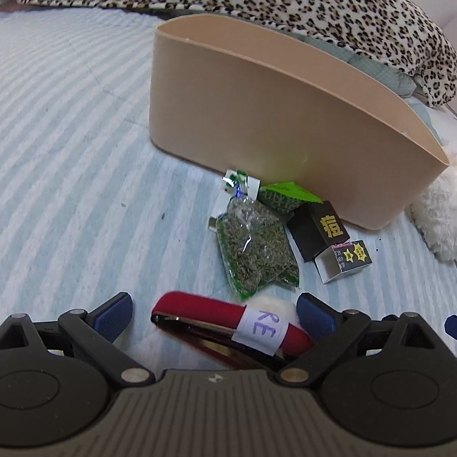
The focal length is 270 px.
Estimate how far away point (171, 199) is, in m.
0.214
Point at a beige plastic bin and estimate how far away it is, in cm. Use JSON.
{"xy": [269, 114], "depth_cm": 18.4}
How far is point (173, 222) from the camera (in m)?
0.202
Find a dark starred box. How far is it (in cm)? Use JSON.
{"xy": [347, 261], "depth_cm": 20.0}
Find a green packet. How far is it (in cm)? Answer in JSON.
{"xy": [284, 197], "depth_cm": 20.9}
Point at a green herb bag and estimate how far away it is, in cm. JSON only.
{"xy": [255, 245], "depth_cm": 18.3}
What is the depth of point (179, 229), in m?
0.200
